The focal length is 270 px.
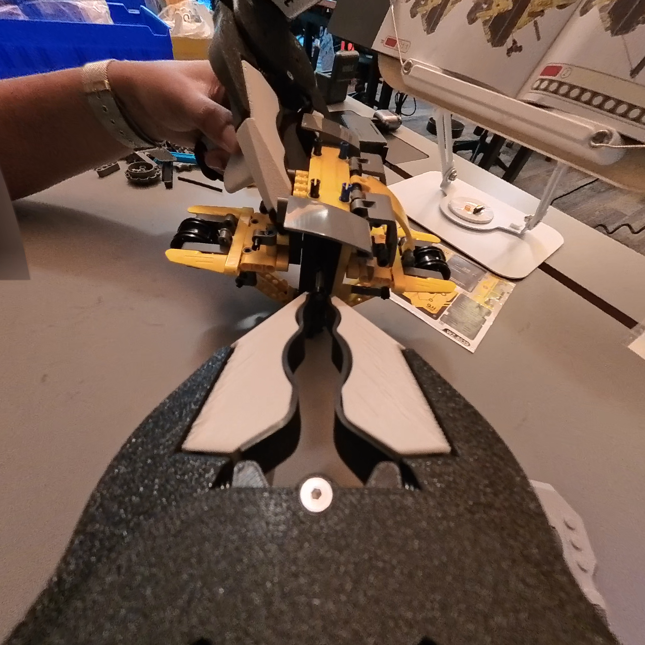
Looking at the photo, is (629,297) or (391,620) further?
(629,297)

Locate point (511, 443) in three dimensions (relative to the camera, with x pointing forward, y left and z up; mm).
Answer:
(196, -137, -88)

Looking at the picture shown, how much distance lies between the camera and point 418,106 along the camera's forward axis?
296.3 centimetres

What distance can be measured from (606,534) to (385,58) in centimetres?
46.6

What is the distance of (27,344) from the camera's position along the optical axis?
0.202 meters

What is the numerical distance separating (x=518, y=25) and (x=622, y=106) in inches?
4.18

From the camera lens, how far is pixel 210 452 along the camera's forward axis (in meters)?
0.063

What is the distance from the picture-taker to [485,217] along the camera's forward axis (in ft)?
1.205

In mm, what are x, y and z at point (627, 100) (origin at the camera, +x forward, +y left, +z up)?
(184, -207, 151)

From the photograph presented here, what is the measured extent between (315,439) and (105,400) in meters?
0.145

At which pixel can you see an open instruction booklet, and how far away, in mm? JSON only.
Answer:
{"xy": [523, 41], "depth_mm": 217}

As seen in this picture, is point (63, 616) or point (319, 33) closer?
point (63, 616)

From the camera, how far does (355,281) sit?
18.1 cm

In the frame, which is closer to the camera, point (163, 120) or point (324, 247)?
point (324, 247)

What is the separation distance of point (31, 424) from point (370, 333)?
0.221 m

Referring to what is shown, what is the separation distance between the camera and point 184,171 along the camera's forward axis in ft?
1.240

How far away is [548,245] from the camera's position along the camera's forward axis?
0.356 m

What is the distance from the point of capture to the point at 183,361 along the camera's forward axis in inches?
8.15
